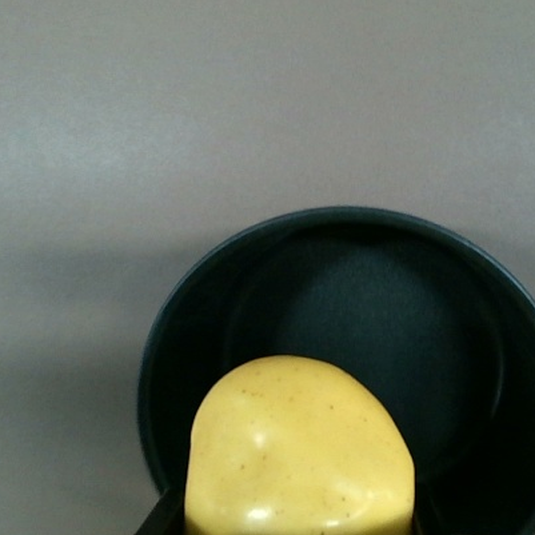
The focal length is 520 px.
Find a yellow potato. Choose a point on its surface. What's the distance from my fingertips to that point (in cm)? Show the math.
Where the fingertips would meet: at (298, 505), depth ≈ 16.4 cm
Yellow potato: at (299, 488), depth ≈ 12.9 cm
Ahead = object depth - fingertip depth = 12.9 - 16.4 = -3.5 cm
Right of the fingertips ≈ 0.2 cm
Down from the fingertips ≈ -1.7 cm
Straight-line distance = √(ahead² + right² + down²) = √((-3.5)² + 0.2² + (-1.7)²) = 3.9 cm
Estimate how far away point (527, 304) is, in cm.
19.0
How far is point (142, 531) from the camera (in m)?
0.13
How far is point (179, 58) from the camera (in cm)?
26.8
